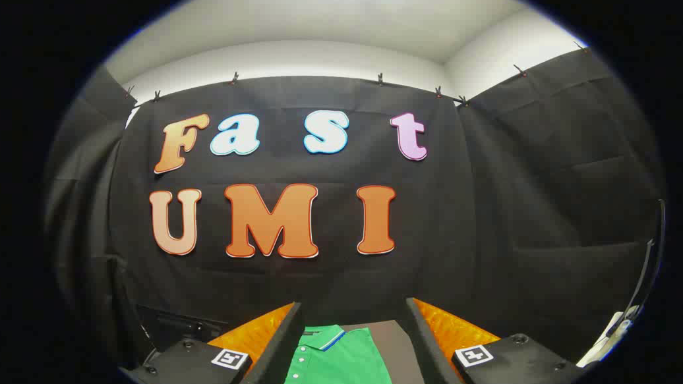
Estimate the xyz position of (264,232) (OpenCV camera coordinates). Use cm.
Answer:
(-30.4, 17.5, 79.2)

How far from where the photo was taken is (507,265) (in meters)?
0.703

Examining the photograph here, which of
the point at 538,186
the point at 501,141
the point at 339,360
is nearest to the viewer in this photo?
the point at 339,360

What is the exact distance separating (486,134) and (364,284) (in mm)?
1084

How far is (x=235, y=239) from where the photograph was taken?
0.764 m

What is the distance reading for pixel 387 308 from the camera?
0.809 meters

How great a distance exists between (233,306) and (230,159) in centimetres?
72.0

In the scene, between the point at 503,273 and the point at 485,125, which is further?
the point at 485,125

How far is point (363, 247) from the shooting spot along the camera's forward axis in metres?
0.852

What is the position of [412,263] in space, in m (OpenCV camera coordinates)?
(0.315, 0.358, 0.875)

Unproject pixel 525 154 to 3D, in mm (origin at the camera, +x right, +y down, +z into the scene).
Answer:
(826, -237, 712)

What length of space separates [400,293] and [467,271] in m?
0.394

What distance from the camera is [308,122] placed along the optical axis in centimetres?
97.1

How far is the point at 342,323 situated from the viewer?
762 mm

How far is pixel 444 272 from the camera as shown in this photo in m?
0.882

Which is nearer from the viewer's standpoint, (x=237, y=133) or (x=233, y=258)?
(x=233, y=258)

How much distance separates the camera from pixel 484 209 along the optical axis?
91.5cm

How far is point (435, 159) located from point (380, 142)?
308mm

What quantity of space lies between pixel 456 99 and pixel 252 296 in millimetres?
1713

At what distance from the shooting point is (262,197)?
832 mm

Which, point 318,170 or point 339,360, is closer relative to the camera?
point 339,360

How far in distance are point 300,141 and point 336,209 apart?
15.17 inches

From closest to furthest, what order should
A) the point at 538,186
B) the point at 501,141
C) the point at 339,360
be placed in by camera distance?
the point at 339,360, the point at 538,186, the point at 501,141
